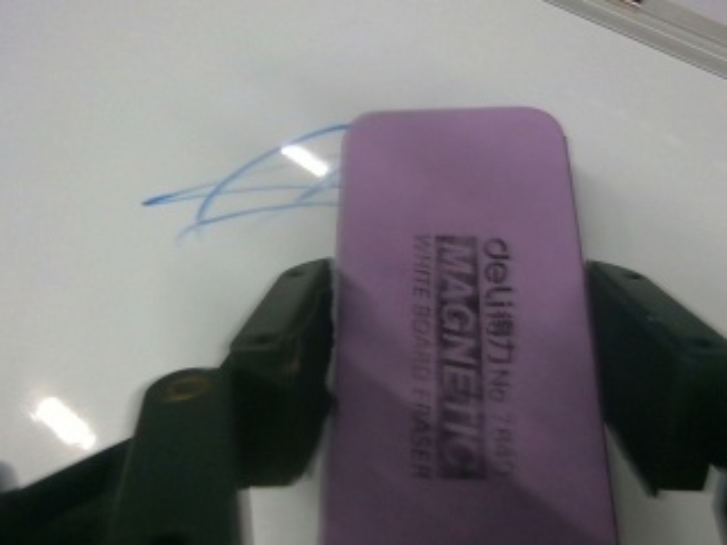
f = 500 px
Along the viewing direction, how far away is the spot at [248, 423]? 0.071m
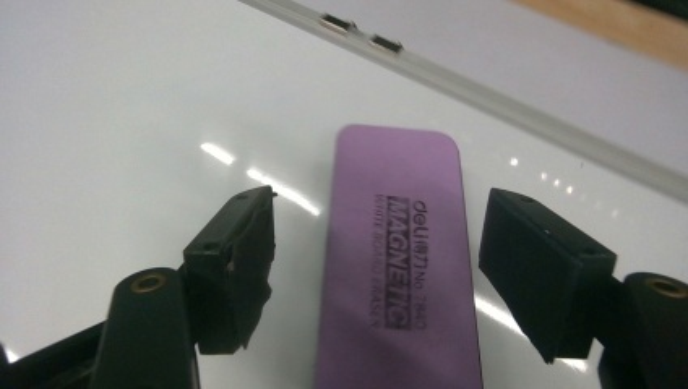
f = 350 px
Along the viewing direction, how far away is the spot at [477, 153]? 0.177m
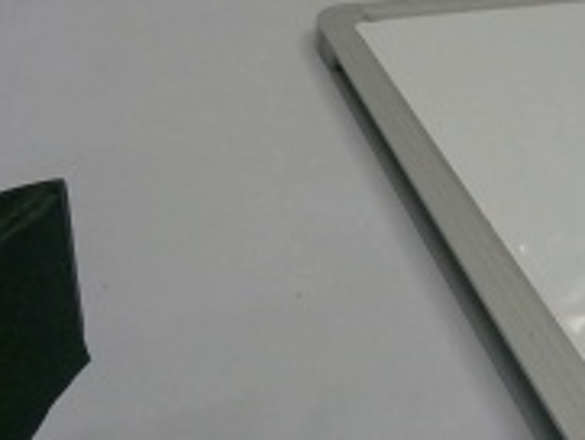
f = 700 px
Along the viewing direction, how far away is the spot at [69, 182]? 0.260m
